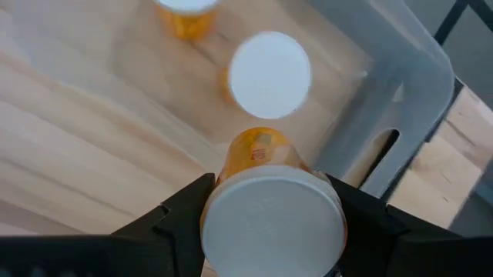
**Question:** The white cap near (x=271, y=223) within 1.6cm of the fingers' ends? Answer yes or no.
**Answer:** No.

